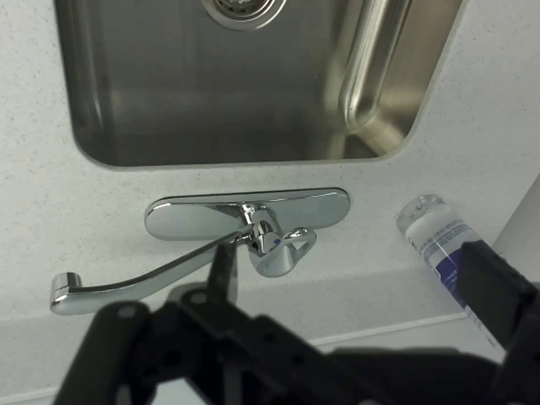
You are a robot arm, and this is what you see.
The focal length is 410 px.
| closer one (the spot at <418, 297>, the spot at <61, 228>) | spot at <61, 228> |
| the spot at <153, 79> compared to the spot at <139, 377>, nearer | spot at <139, 377> |
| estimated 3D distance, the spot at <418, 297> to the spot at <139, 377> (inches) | 23.1 |
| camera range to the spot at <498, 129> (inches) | 21.3 |
